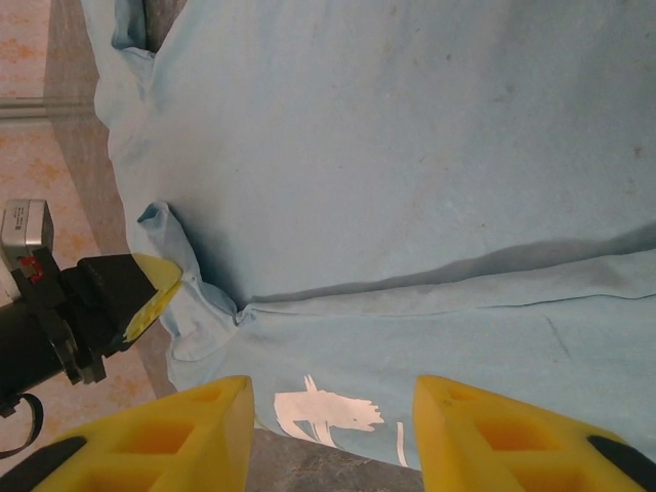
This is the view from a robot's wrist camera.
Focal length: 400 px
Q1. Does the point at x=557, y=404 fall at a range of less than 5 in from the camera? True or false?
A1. False.

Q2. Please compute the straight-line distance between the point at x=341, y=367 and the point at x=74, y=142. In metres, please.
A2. 0.605 m.

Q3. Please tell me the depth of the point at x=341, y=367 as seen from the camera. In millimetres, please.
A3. 281 mm.

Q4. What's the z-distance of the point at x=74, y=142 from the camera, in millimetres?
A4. 638 mm.

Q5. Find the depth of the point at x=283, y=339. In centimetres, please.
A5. 32.8 cm.

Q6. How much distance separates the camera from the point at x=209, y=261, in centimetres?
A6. 39.0 cm.

